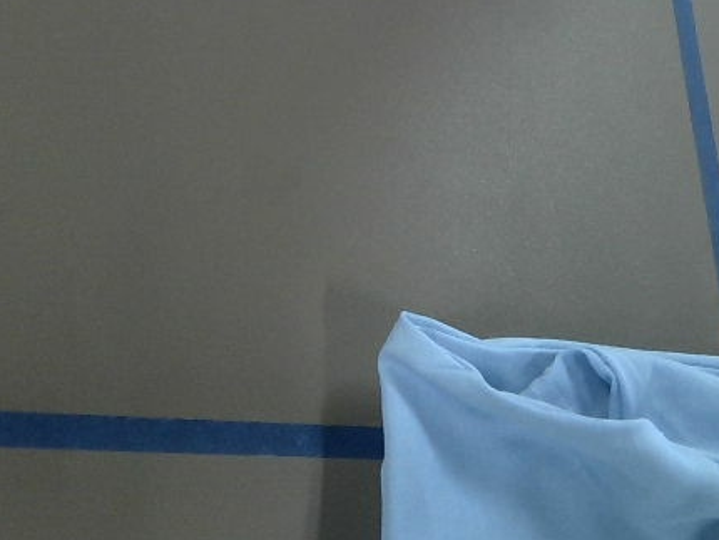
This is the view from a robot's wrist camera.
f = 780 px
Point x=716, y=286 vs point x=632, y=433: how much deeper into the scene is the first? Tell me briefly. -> I'd say 59 millimeters.
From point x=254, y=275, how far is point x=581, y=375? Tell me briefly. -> Looks like 113 millimeters.
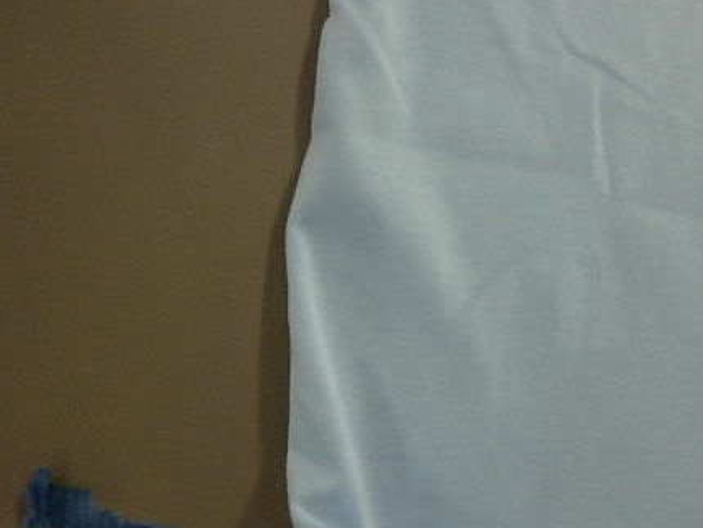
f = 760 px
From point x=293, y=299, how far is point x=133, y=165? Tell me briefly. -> Looks like 50 millimeters.
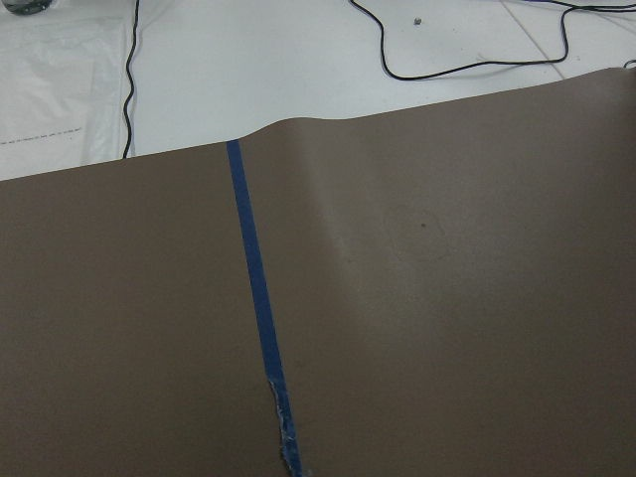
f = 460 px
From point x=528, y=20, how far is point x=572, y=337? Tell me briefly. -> Looks like 528 millimeters.
